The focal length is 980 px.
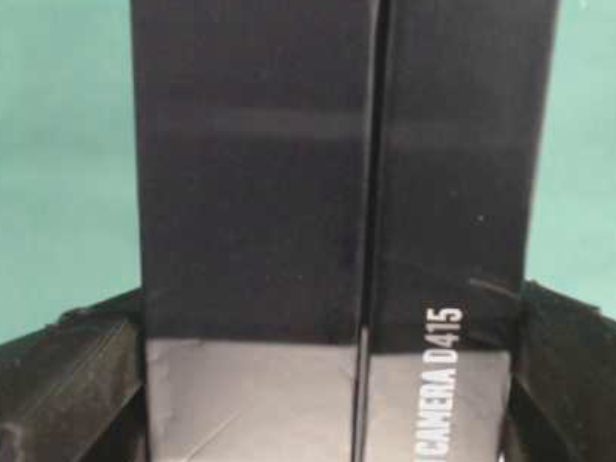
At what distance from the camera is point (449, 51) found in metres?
0.12

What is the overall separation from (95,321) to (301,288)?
0.03m

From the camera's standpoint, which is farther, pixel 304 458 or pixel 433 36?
pixel 304 458

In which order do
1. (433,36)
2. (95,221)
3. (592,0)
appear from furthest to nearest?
1. (95,221)
2. (592,0)
3. (433,36)

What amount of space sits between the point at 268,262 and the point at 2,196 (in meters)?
0.34

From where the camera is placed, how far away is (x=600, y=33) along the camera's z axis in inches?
15.87

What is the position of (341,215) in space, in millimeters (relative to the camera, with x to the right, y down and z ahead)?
(4, -2, 126)

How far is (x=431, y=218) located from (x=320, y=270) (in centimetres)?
1.6

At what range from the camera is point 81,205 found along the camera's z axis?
0.44 m

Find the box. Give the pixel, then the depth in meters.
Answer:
(338, 190), 0.125 meters

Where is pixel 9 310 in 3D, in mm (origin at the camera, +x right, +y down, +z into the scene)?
(-142, 38, 465)

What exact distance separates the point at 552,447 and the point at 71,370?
62 millimetres

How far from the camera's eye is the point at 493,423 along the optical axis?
139 mm

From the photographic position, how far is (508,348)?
0.13m

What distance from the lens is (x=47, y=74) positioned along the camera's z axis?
423 millimetres

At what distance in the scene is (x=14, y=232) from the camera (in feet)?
1.48

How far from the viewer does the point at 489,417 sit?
13.9cm

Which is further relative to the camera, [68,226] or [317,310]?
[68,226]
